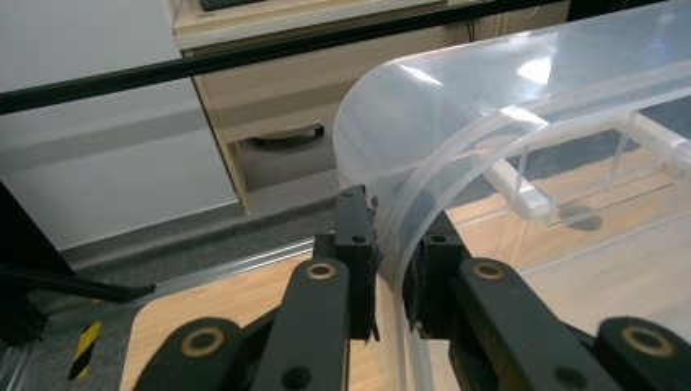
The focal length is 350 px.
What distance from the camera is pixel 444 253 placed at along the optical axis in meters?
0.08
